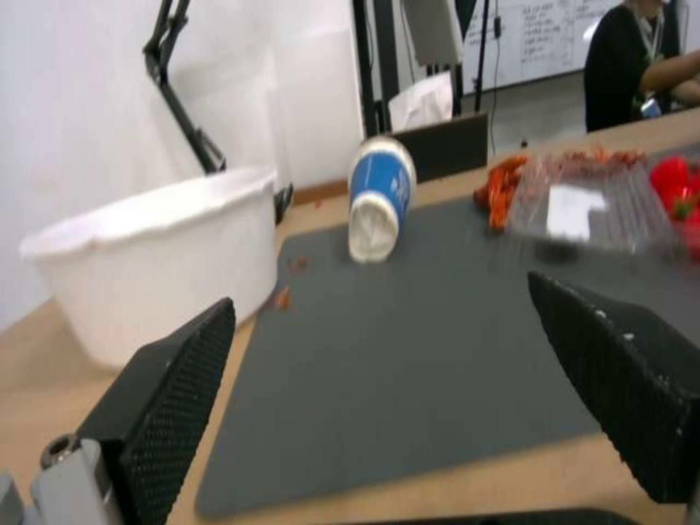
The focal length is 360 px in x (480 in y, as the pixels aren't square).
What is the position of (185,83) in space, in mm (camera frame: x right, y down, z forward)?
(-325, -272, 707)

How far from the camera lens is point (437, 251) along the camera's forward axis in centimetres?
38.3

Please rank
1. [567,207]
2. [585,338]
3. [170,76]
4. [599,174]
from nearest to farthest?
[585,338] → [567,207] → [599,174] → [170,76]

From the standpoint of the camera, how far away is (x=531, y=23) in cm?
237.2

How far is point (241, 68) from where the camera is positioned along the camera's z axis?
0.703m

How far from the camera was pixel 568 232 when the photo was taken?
301mm

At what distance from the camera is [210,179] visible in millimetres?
456

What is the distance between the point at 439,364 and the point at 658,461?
16.2cm

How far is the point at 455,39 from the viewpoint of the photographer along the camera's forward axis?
1.190 meters

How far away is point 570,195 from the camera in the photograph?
0.375 m

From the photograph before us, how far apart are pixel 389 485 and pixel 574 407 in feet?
0.330

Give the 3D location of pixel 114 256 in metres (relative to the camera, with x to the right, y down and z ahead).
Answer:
(-0.168, -0.005, 0.254)

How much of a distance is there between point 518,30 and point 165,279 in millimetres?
2736

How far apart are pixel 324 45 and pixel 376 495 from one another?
2.042ft

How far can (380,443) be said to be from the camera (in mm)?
187

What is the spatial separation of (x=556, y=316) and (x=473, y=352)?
13.5cm

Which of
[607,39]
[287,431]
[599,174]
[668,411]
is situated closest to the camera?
[668,411]

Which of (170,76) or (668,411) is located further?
(170,76)

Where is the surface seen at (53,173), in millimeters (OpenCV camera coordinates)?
(-609, -142, 729)

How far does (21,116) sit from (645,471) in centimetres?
97.9

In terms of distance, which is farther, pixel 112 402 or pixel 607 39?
pixel 607 39

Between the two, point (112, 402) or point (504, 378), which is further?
point (504, 378)

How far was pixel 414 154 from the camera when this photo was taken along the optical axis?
0.653m
